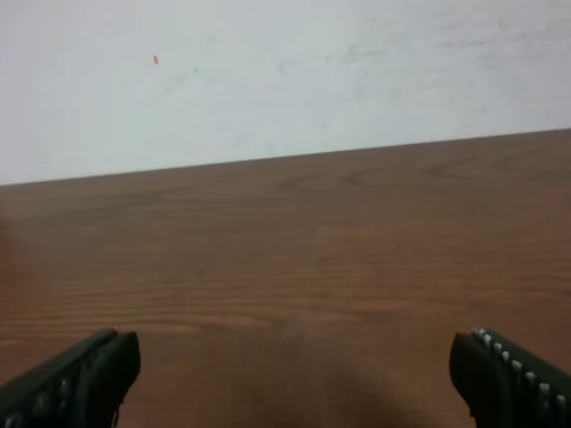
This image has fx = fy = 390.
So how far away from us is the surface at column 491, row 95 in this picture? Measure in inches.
Roughly 22.1 in
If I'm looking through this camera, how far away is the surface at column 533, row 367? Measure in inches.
Roughly 2.8 in
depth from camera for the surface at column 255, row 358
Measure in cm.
Roughly 29.3 cm
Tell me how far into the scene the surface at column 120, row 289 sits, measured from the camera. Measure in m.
Roughly 0.383 m
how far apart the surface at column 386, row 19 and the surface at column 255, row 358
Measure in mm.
Roughly 458 mm
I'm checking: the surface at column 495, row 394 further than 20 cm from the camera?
No
